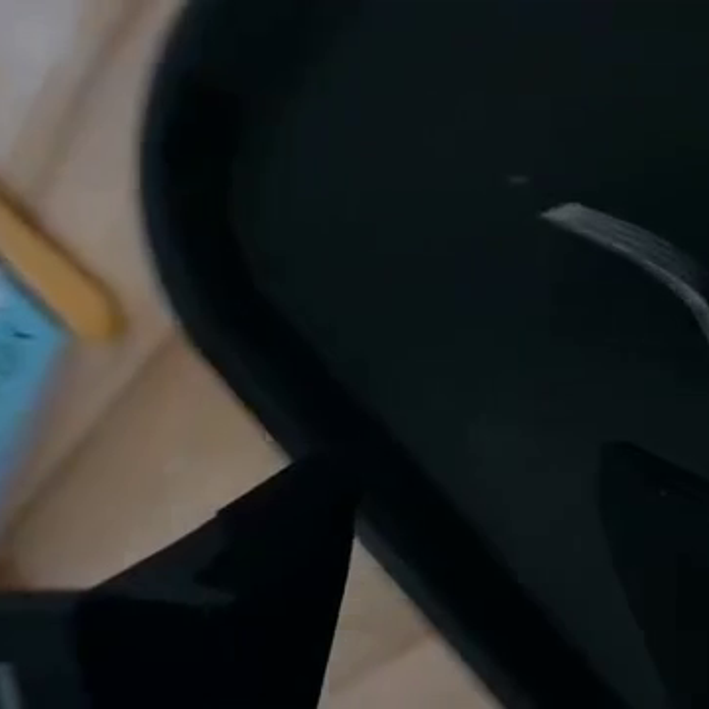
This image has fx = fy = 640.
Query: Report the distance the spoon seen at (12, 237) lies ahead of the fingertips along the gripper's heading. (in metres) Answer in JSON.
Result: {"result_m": 0.13}
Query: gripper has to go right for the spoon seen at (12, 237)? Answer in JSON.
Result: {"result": false}
